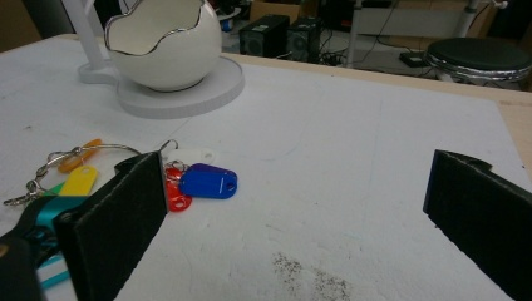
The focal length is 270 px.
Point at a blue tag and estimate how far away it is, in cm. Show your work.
Position in the image: (207, 181)
Opposite edges: (181, 178), (236, 184)
Size in the image = √((236 − 181)² + (184 − 178)²) = 55 px
Actual size ≈ 4.4 cm
Distance from the camera = focal length × actual size ÷ size in the image = 270 × 4.4 ÷ 55 = 21.6 cm
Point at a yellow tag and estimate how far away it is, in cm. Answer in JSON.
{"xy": [80, 181], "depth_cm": 22.7}
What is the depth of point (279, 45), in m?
1.706
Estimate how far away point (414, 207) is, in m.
0.208
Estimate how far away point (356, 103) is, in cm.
32.5
